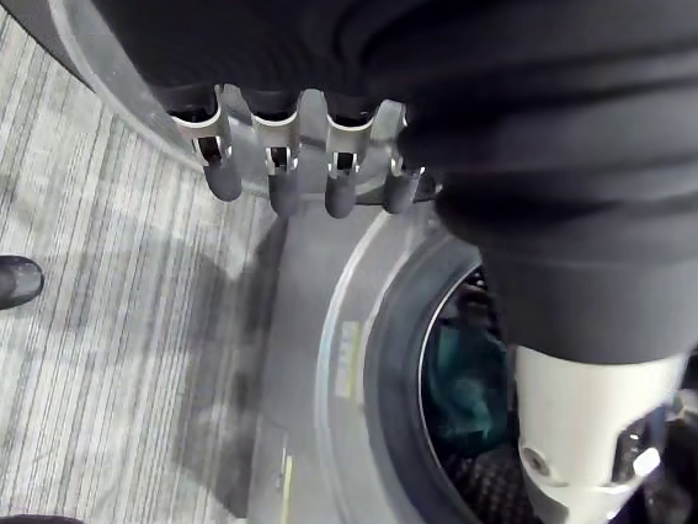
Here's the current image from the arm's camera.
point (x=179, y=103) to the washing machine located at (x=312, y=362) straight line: 46.5 centimetres
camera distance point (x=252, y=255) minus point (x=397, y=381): 22.6 centimetres
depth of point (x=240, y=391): 61.3 centimetres
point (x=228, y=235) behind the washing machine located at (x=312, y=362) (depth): 9.4 centimetres
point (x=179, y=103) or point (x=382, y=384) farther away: Point (x=382, y=384)
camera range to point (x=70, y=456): 49.2 centimetres
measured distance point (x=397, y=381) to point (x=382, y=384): 1.9 centimetres
